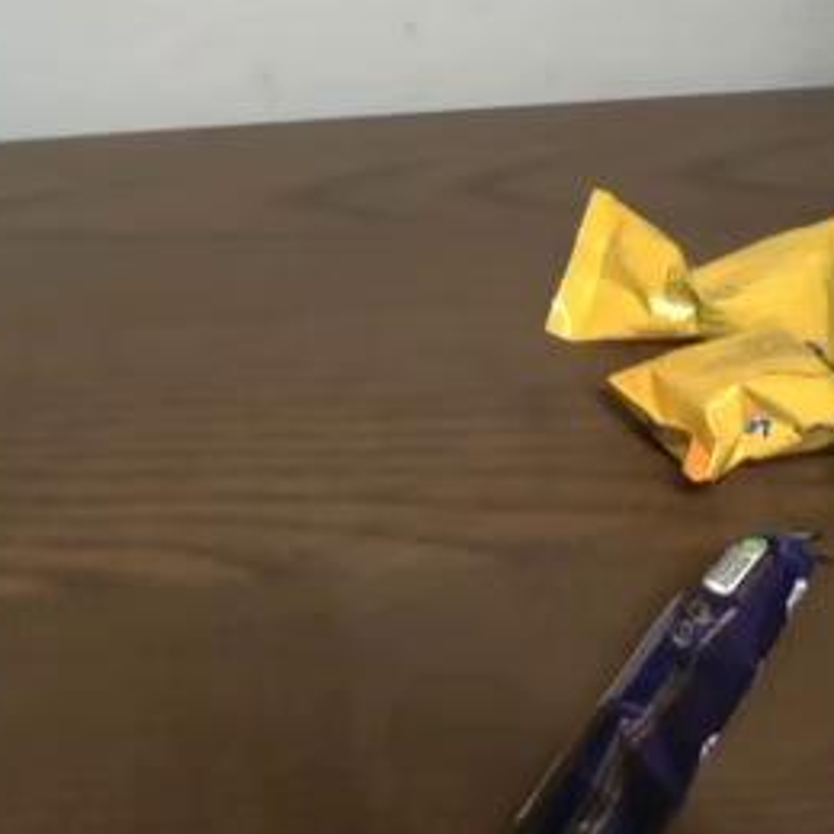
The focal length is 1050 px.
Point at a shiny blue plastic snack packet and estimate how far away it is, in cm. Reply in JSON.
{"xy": [604, 803], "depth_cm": 21.5}
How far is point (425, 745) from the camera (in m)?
0.265
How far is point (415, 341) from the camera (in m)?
0.413
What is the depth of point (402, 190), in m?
0.521
